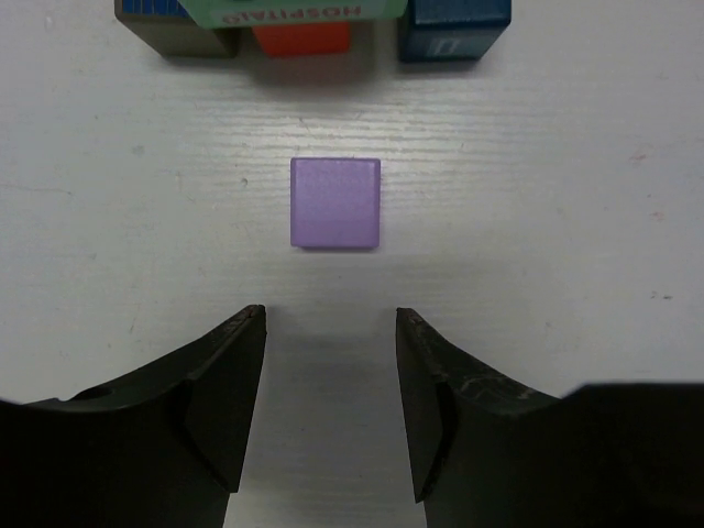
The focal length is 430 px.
Q1. Give an estimate of the distance between the dark blue block at <438, 30> and the plain purple cube at <336, 191>. Measure in cm.
A1. 5.7

Q2. How wide is the plain purple cube at <336, 191> where the fingers would close on it in cm?
A2. 2.9

